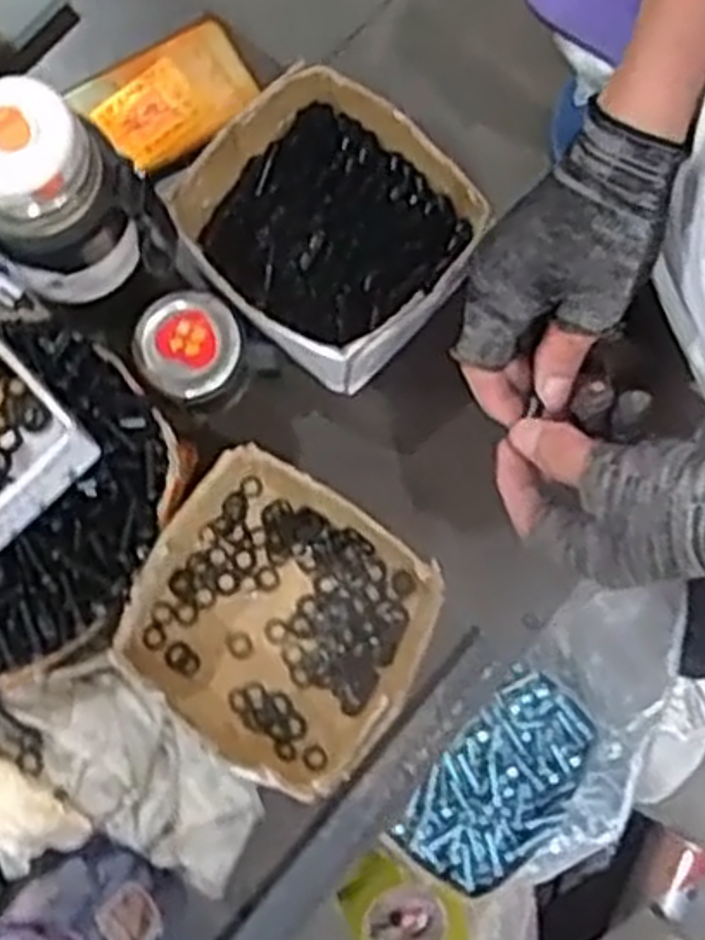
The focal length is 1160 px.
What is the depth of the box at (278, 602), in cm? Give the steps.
Endpoints: (160, 534), (396, 718)
True span ≈ 16.2 cm
Span in the image = √((396 − 160)² + (718 − 534)²) = 299 px
Depth = focal length × true span ÷ span in the image = 1160 × 16.2 ÷ 299 = 62.8 cm
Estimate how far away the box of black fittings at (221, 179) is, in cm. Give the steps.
Endpoints: (227, 124), (433, 316)
True span ≈ 16.4 cm
Span in the image = √((433 − 227)² + (316 − 124)²) = 282 px
Depth = focal length × true span ÷ span in the image = 1160 × 16.4 ÷ 282 = 67.5 cm
